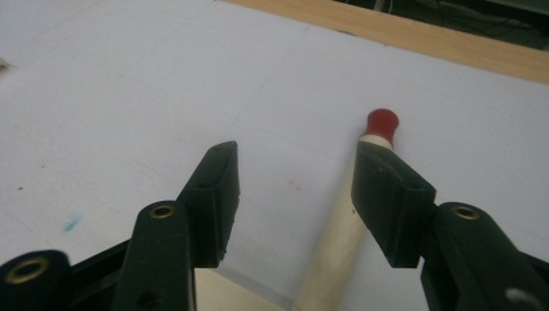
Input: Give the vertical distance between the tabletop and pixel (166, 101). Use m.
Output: Measured up from the tabletop, pixel (166, 101) is at 0.000 m.
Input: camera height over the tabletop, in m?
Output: The camera is 0.162 m above the tabletop.
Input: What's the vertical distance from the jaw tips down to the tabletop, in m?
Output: The fingertips are 0.067 m off the tabletop.
